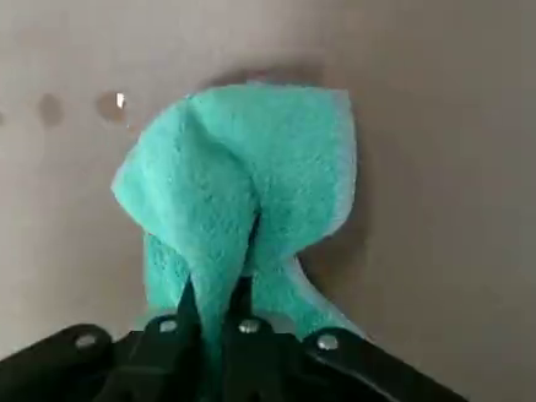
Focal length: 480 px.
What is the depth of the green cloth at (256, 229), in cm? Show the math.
Actual size ≈ 6.9 cm
Edge pixels: (213, 88), (283, 314)
Size in the image = √((283 − 213)² + (314 − 88)²) = 237 px
Distance from the camera = focal length × actual size ÷ size in the image = 480 × 6.9 ÷ 237 = 14.0 cm
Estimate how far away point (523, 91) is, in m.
0.147
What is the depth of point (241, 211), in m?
0.128
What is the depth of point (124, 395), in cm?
7.8
